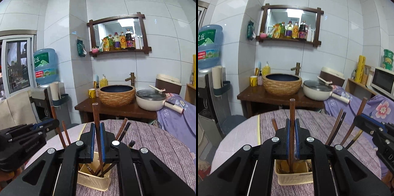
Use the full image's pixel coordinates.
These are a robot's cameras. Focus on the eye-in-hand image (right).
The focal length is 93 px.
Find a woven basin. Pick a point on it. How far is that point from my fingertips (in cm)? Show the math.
Where the fingertips would meet: pixel (291, 121), depth ≈ 13.1 cm
Woven basin: pixel (282, 84), depth ≈ 72.8 cm
Forward = object depth − fingertip depth = 72.8 − 13.1 = 59.7 cm
Right of the fingertips ≈ -7.6 cm
Down from the fingertips ≈ -13.7 cm
Total distance = √(forward² + right² + down²) = √(59.7² + (-7.6)² + (-13.7)²) = 61.7 cm
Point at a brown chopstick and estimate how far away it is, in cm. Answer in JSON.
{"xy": [292, 114], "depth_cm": 11.7}
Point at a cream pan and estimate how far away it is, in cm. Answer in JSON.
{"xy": [316, 90], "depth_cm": 73.6}
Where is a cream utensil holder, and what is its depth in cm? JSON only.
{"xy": [292, 176], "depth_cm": 13.9}
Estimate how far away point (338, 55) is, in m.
1.006
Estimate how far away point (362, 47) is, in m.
0.920
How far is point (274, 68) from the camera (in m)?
1.083
